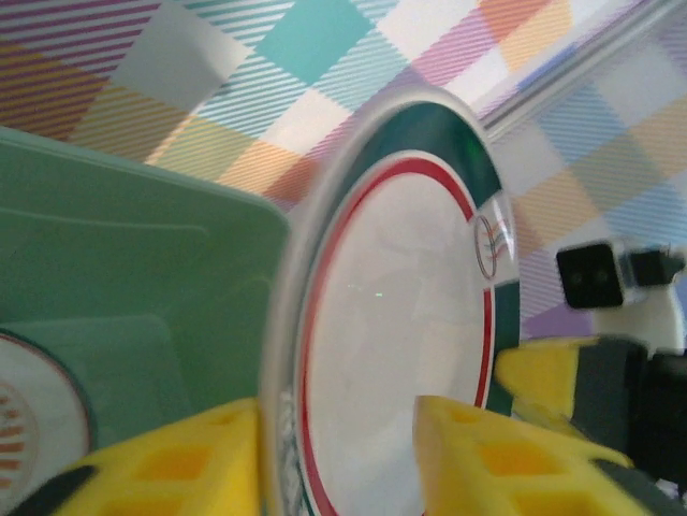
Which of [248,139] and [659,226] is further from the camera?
[659,226]

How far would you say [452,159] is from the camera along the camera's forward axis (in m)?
0.165

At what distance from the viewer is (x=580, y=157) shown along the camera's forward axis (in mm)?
623

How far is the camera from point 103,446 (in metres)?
0.351

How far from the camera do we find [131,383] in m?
0.398

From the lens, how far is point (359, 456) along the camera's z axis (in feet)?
0.444

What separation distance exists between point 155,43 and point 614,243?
1.170ft

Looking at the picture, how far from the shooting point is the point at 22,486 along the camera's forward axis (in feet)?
0.929

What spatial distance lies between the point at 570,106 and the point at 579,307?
0.491 meters

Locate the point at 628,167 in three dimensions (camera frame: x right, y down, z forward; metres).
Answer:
(0.411, -0.130, 0.589)

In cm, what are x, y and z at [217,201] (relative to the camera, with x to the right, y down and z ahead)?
(-9.6, -4.6, 33.8)

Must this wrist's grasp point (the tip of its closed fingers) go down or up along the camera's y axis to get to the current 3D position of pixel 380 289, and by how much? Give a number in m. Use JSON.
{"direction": "up", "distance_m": 0.025}

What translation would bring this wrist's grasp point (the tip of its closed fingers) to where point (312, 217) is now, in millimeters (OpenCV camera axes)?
(-6, -45, 5)

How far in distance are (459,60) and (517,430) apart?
0.533 meters

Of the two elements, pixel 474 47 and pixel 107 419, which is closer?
pixel 107 419

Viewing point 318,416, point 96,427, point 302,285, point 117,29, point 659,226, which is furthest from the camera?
point 659,226

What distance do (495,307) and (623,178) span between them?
51.9cm

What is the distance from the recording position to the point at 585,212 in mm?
618

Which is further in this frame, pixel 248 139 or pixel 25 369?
pixel 248 139

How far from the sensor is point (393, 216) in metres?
0.147

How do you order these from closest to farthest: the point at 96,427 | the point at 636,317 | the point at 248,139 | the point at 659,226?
the point at 636,317, the point at 96,427, the point at 248,139, the point at 659,226

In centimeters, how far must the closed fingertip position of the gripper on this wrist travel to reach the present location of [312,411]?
1.9

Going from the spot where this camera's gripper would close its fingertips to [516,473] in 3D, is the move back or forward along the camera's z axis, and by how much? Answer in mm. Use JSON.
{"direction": "back", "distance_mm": 22}

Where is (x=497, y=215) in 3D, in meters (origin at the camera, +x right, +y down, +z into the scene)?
(0.077, -0.021, 0.202)

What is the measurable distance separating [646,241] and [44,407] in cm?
71.0

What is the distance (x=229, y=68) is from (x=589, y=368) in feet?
1.189

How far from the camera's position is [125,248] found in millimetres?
332
